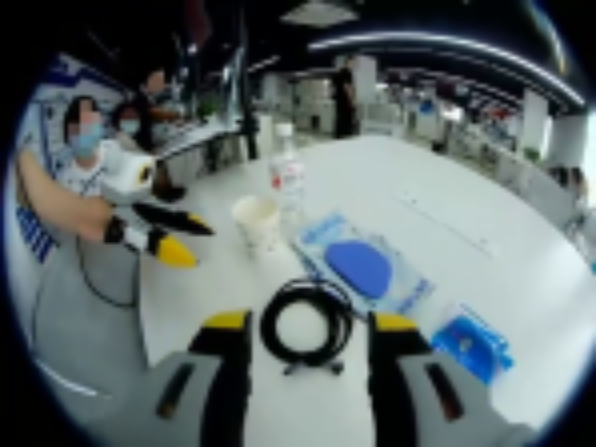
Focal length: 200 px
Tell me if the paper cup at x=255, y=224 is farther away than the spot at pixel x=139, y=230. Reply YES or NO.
YES
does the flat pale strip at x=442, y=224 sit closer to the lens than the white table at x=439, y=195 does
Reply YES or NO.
YES
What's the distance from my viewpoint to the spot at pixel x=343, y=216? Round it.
0.34 metres
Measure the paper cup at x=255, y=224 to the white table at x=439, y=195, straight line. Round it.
0.48 metres
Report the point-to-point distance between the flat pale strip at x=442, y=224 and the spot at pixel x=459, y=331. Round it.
0.26 metres
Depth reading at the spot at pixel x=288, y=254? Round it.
0.31 metres
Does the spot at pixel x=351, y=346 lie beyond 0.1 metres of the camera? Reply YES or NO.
YES
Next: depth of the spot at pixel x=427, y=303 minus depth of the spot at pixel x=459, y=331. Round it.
0.07 metres
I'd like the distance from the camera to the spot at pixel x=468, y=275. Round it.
0.24 metres
